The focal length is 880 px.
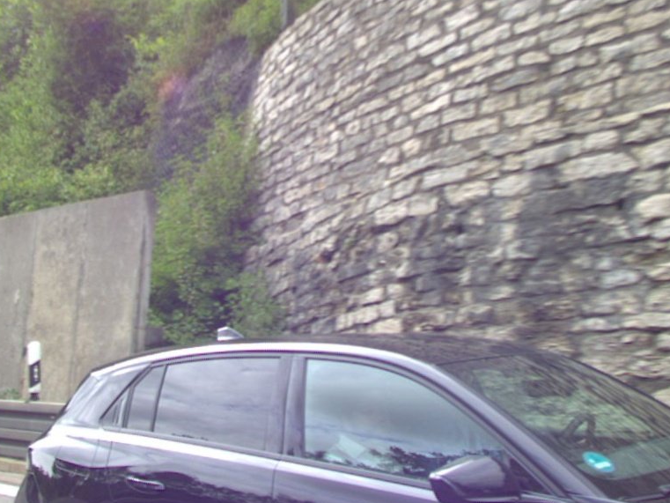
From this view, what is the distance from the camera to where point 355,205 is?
28.0ft

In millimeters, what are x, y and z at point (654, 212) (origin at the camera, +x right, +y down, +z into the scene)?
(2211, -250, 6445)

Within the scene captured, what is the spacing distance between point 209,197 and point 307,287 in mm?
2768

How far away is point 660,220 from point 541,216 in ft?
2.86

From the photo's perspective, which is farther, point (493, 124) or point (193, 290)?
point (193, 290)

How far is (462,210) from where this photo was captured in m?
7.35

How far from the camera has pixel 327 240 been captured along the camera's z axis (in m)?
8.90

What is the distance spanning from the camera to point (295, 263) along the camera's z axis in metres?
9.48

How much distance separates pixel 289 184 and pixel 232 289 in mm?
1371

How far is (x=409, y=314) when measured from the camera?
7442 millimetres

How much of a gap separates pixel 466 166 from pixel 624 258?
1.59 m

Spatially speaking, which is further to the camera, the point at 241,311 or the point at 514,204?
the point at 241,311

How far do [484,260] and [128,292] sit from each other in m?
4.10

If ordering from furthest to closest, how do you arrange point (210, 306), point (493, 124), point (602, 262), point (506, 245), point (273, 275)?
point (210, 306) > point (273, 275) > point (493, 124) > point (506, 245) > point (602, 262)

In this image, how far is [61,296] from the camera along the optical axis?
396 inches

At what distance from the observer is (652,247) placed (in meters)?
6.39

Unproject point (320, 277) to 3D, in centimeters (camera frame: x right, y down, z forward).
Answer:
(-16, 26, 896)

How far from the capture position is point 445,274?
7326 mm

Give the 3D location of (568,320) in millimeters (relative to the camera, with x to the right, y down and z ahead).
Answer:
(1678, 494, 6578)

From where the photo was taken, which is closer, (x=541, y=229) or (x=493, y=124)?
(x=541, y=229)

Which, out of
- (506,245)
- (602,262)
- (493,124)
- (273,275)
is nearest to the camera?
(602,262)

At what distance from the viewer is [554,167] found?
699 centimetres

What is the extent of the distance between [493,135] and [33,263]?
5697 mm
